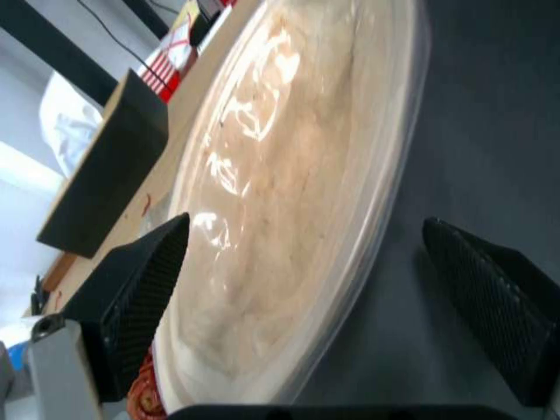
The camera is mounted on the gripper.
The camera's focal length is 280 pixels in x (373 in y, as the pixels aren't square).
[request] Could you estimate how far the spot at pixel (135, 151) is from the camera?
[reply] 0.408 m
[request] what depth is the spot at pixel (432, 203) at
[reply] 0.145 m
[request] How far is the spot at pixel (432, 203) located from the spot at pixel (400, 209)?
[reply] 0.016 m
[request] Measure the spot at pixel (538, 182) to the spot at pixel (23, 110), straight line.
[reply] 0.734 m
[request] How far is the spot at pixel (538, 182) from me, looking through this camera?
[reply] 0.120 m
